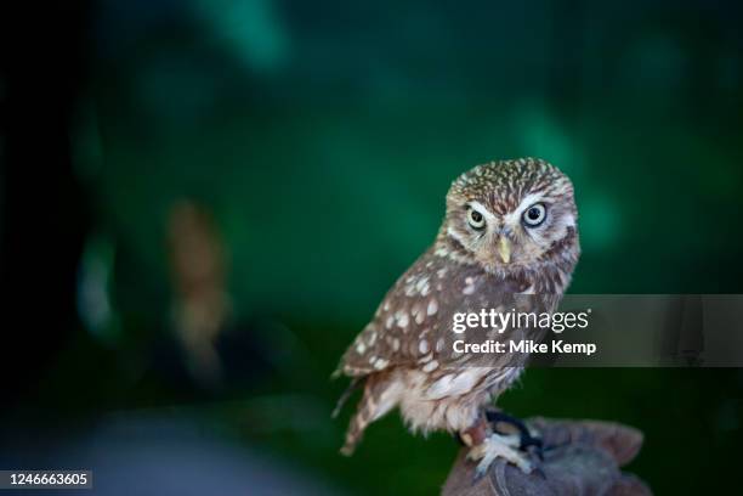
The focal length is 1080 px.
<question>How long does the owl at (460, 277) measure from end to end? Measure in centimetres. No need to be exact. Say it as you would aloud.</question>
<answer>Twenty centimetres.</answer>
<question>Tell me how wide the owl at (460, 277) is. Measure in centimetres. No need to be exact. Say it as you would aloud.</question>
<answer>Eight centimetres.</answer>
